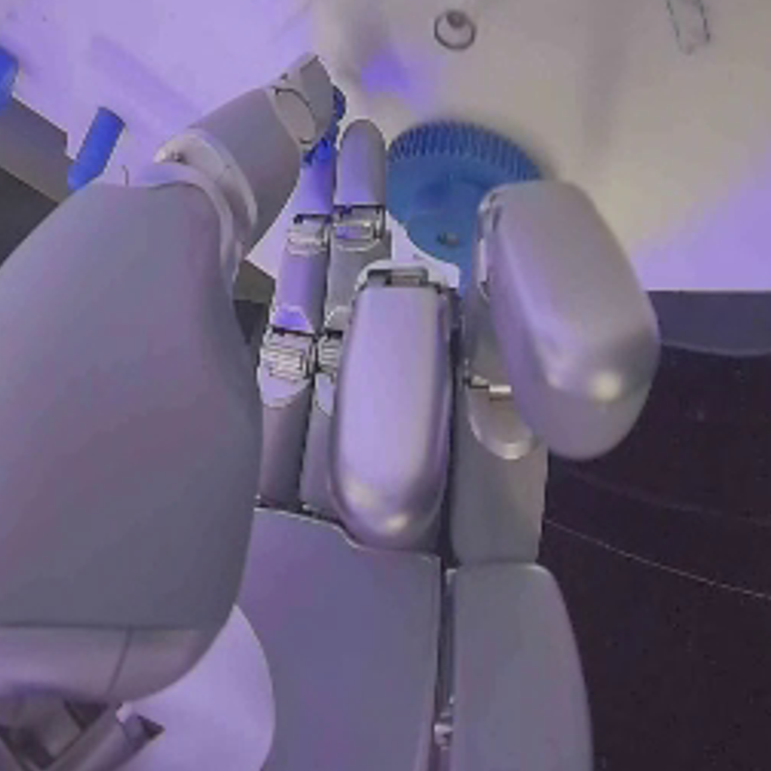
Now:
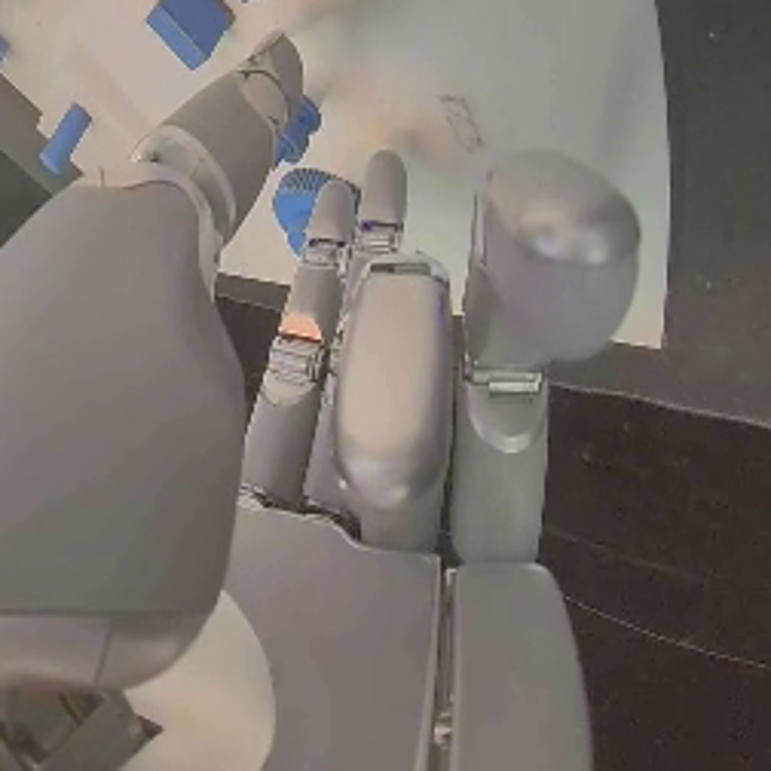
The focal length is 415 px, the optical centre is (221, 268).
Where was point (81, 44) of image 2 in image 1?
[98, 24]
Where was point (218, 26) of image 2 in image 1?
out of view
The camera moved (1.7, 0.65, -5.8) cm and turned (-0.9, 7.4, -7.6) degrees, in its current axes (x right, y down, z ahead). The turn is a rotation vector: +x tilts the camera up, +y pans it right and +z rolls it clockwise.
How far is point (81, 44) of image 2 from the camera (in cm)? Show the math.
Same point in image 1: (98, 24)
Lens distortion: too large to triangulate
Depth by eye ≈ 20.9 cm
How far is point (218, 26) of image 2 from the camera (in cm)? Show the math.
Same point in image 1: out of view, so can't triangulate
Depth by eye ≈ 12.4 cm
